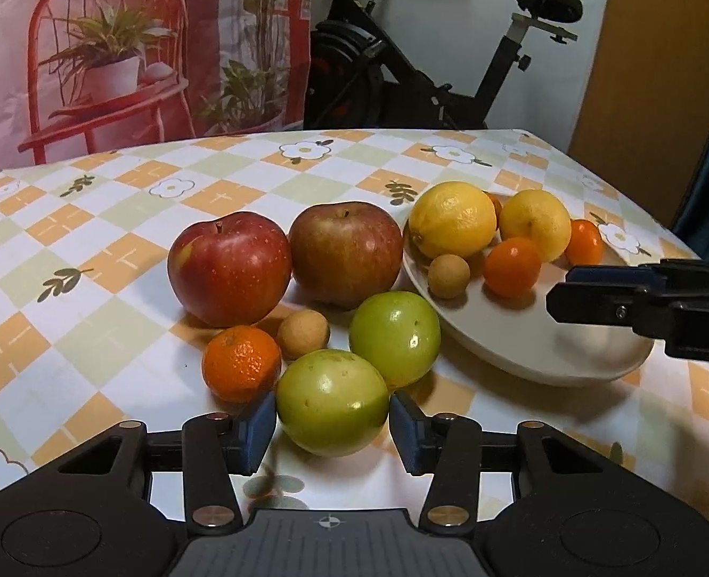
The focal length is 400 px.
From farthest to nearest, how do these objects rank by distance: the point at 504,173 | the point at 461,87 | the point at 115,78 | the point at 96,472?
the point at 461,87 → the point at 115,78 → the point at 504,173 → the point at 96,472

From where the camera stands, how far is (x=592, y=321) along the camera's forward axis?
0.499ft

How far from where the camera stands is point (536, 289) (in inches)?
10.66

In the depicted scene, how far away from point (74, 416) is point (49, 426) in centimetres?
1.7

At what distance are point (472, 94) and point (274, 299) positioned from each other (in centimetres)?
143.5

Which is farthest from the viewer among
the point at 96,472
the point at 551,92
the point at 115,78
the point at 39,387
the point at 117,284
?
the point at 551,92

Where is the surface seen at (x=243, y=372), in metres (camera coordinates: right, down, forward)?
(-0.048, 0.037, 0.167)

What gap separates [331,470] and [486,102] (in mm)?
1221

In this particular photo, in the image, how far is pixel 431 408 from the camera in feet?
0.64

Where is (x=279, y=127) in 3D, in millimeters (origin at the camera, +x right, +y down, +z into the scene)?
(-244, -543, 1250)

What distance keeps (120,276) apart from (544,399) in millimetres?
284

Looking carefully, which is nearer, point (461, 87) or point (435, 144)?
point (435, 144)

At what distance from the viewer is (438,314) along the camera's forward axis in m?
0.22

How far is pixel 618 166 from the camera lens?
28.90 inches

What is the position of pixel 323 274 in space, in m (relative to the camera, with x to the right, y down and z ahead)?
(-0.016, -0.008, 0.212)

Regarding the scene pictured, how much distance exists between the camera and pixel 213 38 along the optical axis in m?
0.85

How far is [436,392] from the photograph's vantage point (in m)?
0.20

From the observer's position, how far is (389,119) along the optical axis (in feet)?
4.38

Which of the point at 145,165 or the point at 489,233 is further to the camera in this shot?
the point at 145,165

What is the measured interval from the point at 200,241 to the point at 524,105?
1446 millimetres

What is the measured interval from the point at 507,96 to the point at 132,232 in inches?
55.62

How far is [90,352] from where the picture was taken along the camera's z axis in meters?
0.19

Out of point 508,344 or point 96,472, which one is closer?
point 96,472
